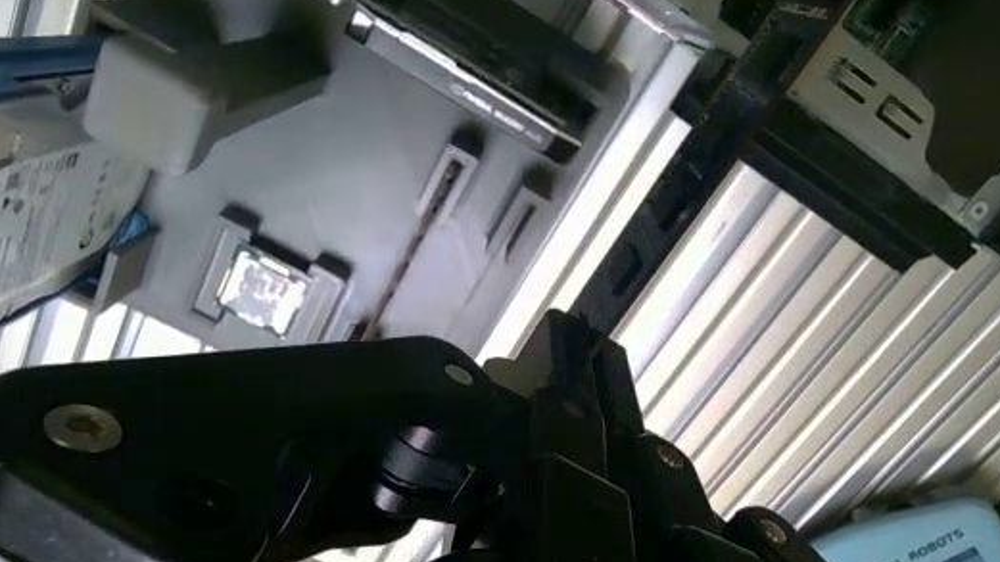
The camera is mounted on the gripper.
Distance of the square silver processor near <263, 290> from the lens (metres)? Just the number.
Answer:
0.359
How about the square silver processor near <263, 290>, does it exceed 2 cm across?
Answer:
yes
